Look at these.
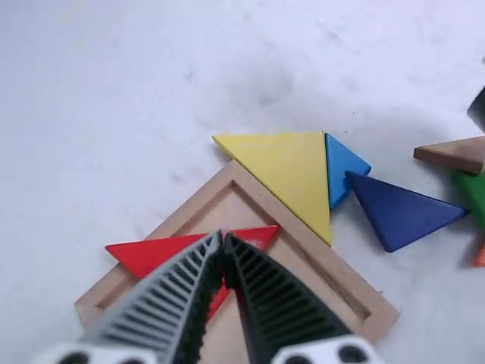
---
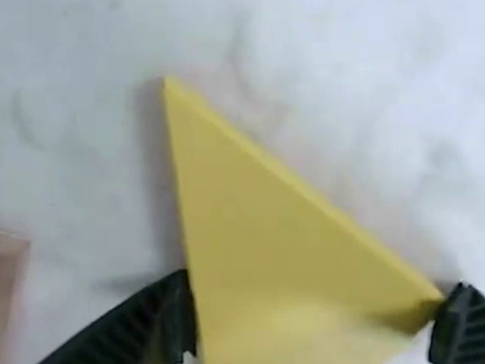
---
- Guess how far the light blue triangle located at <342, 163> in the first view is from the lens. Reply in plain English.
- Relative to the camera, the light blue triangle located at <342, 163> in the first view sits at a depth of 0.186 meters.
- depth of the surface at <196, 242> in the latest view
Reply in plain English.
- The distance between the lens and the surface at <196, 242> in the latest view is 0.113 meters.
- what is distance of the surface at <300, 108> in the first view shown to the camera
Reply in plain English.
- As far as I can tell, the surface at <300, 108> in the first view shown is 0.210 meters from the camera.
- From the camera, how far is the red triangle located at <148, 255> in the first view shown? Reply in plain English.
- The distance from the camera to the red triangle located at <148, 255> in the first view shown is 0.183 meters.
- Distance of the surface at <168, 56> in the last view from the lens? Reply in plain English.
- The distance between the lens and the surface at <168, 56> in the last view is 0.104 meters.
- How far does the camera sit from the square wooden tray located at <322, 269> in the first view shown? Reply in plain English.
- The square wooden tray located at <322, 269> in the first view shown sits 0.176 meters from the camera.
